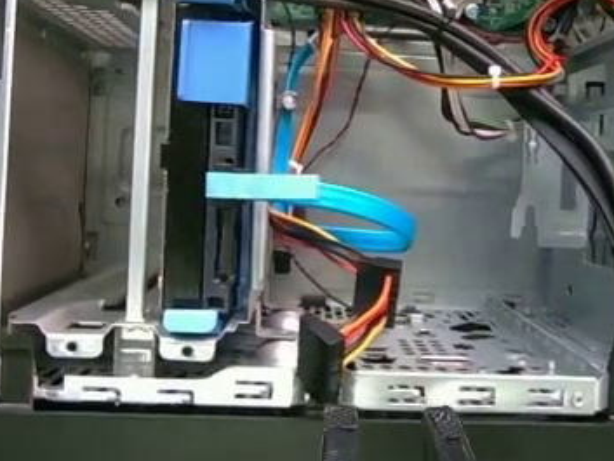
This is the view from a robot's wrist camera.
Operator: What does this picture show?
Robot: It shows the inside of a metal computer case with a blue-framed drive, a bright blue cable and bundles of coloured wires.
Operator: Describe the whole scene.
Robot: The view looks into a metal computer case, with a drive held in a blue bracket on the left and a bright blue flat cable curving out from it. Orange, red, yellow and black wires run through the case, some ending in black connectors near the middle. A perforated metal panel lies at the lower right, and two dark gripper tips show at the bottom edge.
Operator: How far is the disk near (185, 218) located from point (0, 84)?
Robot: approximately 6.8 cm
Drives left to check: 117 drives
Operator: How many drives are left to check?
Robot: There are 117 drives left to check.
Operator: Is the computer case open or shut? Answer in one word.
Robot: Open
